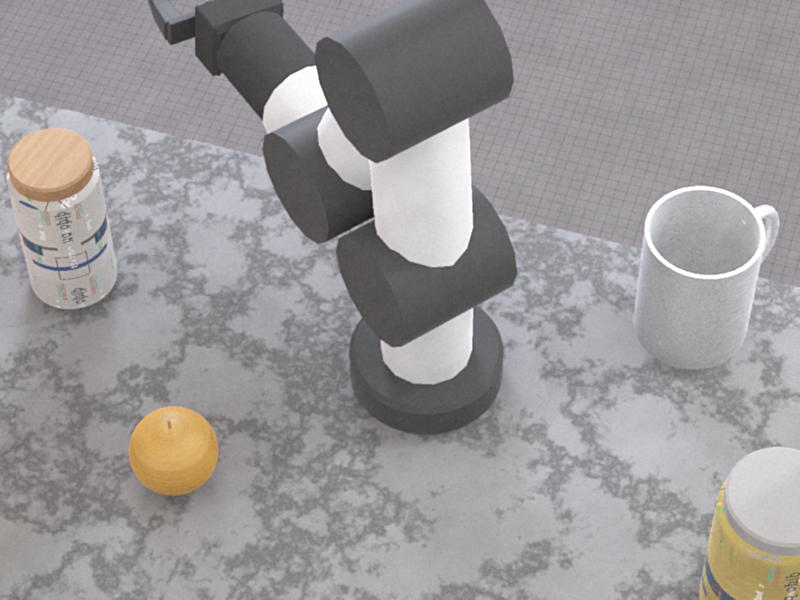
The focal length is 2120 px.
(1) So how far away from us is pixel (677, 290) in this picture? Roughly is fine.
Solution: 158 cm
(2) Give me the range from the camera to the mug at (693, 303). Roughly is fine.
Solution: 158 cm
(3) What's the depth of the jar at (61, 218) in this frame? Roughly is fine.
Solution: 160 cm
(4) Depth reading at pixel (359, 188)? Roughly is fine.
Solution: 151 cm
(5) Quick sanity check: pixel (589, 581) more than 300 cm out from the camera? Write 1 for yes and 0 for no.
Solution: 0
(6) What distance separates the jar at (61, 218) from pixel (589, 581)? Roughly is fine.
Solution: 48 cm
